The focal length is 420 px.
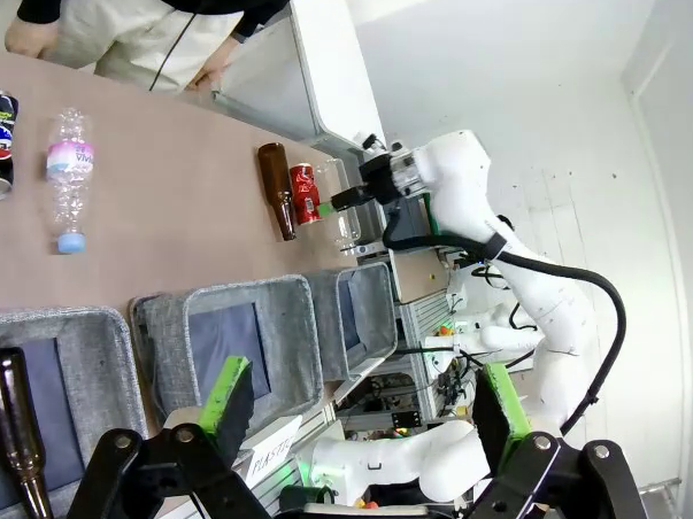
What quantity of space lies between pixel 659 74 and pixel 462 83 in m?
1.626

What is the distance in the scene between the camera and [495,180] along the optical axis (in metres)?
3.488

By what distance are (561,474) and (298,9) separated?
141.0 cm

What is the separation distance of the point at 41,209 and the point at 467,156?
2.117 ft

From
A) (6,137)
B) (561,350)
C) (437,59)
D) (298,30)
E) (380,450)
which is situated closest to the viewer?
(6,137)

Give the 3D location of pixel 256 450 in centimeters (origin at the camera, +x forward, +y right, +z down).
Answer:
(50.6, -11.9, 25.5)

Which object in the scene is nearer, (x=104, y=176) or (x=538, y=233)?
(x=104, y=176)

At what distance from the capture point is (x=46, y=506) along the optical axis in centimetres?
26.9

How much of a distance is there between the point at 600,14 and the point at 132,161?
9.703 ft

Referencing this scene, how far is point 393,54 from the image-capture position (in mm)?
2529

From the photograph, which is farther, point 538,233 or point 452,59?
point 538,233

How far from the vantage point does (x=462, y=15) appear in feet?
7.090

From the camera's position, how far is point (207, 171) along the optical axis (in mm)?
674

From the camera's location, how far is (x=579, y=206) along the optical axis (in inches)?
124.73

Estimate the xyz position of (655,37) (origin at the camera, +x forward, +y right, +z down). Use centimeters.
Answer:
(213.1, 228.6, -164.7)

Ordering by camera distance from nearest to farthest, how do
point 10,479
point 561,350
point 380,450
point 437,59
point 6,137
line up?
point 10,479 < point 6,137 < point 561,350 < point 380,450 < point 437,59

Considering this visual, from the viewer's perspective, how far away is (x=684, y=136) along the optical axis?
223.6 centimetres

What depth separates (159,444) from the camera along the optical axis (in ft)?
0.317

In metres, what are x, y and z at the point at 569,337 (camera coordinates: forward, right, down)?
(0.666, 0.401, 0.137)

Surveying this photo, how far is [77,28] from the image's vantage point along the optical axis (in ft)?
1.676

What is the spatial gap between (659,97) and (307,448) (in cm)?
340.9

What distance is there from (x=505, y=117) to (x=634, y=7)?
163.0 centimetres

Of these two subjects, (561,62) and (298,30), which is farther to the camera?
(561,62)
